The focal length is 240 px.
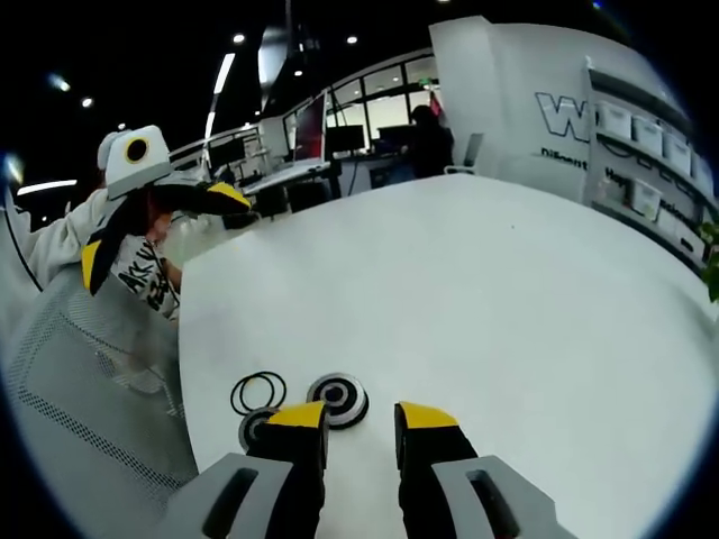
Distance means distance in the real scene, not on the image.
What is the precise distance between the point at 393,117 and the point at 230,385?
3.802m

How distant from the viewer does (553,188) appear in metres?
1.273

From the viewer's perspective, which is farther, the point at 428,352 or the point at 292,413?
the point at 428,352

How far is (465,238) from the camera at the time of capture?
37.4 centimetres

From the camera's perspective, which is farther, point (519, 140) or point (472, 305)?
point (519, 140)

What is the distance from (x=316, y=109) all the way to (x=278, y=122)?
15.036 feet

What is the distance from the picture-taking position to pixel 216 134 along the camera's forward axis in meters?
3.425

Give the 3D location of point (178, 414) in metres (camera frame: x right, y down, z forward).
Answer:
(-0.193, 0.135, 0.165)

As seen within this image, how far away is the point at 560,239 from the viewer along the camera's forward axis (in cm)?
35.1

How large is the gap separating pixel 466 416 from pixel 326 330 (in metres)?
0.152

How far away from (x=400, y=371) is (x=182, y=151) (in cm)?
553.8

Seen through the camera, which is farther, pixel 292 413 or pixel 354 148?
pixel 354 148

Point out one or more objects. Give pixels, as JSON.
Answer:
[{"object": "rings", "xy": [258, 391]}]

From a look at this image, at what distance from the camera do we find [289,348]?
8.55 inches

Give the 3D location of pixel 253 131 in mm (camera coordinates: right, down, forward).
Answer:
(-2218, -3125, 3717)

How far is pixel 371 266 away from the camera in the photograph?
32.6 centimetres

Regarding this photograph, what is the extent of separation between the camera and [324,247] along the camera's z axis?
15.67 inches

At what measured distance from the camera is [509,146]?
5.028 ft
